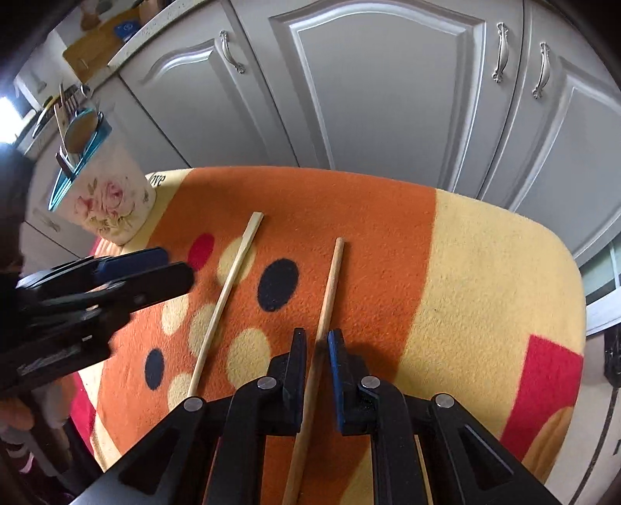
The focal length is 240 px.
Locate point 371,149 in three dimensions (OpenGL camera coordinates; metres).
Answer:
(0.122, 0.262, -0.439)

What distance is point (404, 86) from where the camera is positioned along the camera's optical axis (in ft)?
0.90

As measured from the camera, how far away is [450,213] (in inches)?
5.77

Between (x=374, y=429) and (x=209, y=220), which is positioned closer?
(x=374, y=429)

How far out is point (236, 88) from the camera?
0.37 m

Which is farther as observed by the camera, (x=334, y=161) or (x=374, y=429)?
(x=334, y=161)

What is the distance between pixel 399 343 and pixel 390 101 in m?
0.39

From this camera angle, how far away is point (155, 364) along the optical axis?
0.510 feet

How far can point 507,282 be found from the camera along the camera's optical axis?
119 millimetres

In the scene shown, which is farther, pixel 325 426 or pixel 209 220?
pixel 209 220

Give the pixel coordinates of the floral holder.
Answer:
[111,202]

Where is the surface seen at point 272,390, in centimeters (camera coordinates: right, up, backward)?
(-1.4, -4.1, -7.7)

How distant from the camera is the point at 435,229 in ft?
0.48

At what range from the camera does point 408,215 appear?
0.15m

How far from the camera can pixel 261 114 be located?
1.423ft

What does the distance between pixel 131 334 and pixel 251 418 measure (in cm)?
18.9

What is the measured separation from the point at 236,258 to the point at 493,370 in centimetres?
18.8

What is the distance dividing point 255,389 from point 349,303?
0.08 meters

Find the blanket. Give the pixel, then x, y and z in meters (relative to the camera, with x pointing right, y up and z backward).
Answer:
[485,272], at (0.112, 0.002, -0.126)
